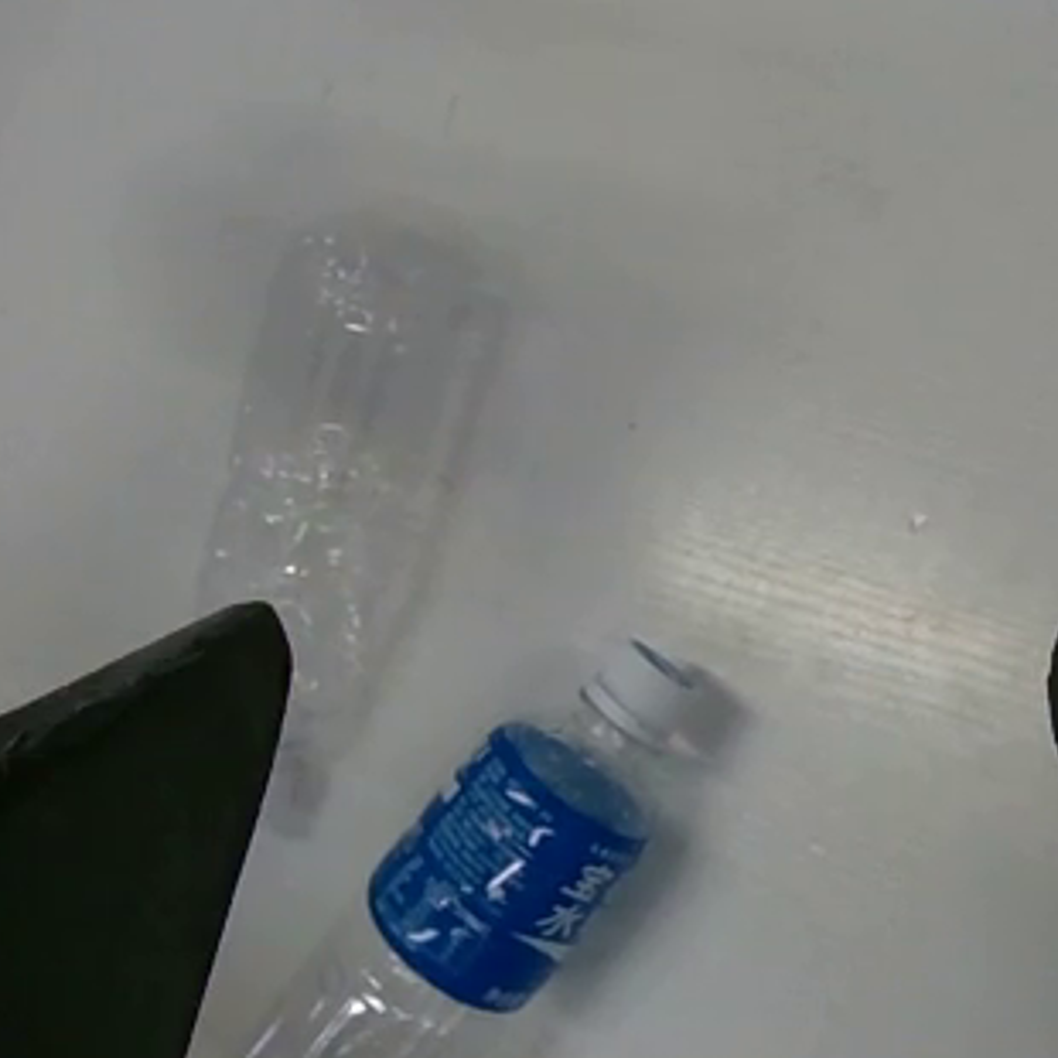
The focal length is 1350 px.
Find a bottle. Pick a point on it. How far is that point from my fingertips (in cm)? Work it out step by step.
Where the fingertips would meet: at (660, 644), depth ≈ 14.9 cm
Bottle: at (482, 899), depth ≈ 39.4 cm
Ahead = object depth - fingertip depth = 39.4 - 14.9 = 24.5 cm
Right of the fingertips ≈ -6.2 cm
Down from the fingertips ≈ 10.7 cm
Distance = √(ahead² + right² + down²) = √(24.5² + (-6.2)² + 10.7²) = 27.4 cm
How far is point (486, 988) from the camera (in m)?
0.398
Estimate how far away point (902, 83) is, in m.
0.469
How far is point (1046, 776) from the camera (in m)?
0.403
